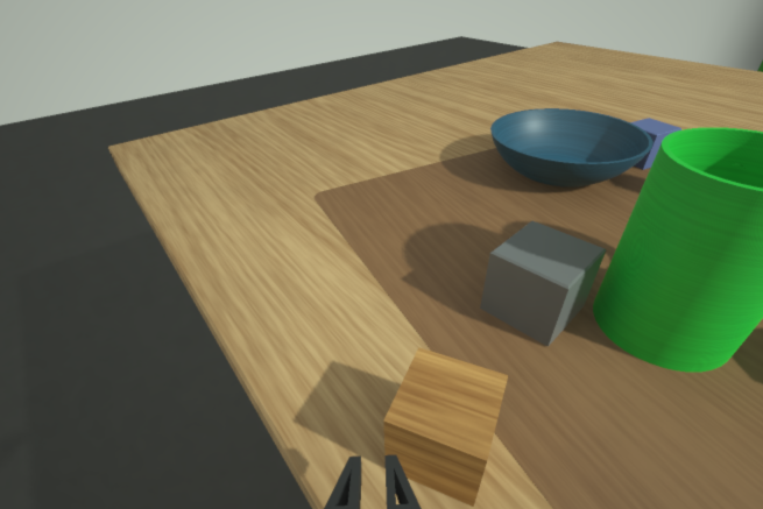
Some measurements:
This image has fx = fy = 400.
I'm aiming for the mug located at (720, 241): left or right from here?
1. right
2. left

1. right

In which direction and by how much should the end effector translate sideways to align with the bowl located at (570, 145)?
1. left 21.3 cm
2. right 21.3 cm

2. right 21.3 cm

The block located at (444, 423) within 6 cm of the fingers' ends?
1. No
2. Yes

2. Yes

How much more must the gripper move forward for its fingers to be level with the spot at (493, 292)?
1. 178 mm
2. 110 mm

2. 110 mm

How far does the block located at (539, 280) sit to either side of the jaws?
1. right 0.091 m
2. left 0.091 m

1. right 0.091 m

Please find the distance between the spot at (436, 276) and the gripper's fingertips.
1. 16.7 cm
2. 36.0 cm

1. 16.7 cm

